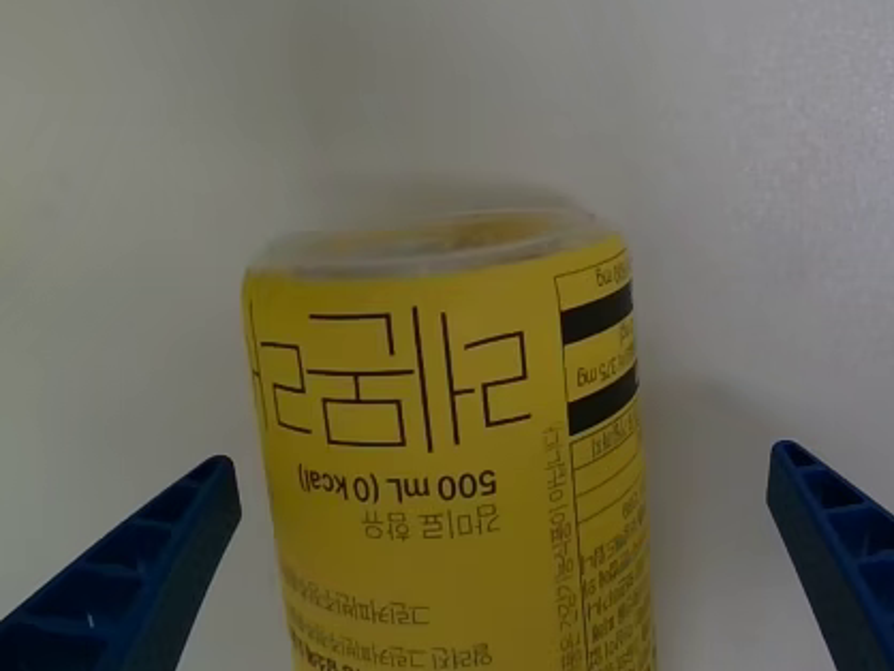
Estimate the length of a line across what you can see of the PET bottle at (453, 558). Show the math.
Actual size ≈ 5.9 cm
Opposite edges: (280, 570), (649, 545)
Size in the image = sqrt((649 - 280)^2 + (570 - 545)^2) = 370 px
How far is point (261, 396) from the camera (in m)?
0.126
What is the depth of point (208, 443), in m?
0.191
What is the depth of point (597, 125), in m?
0.165
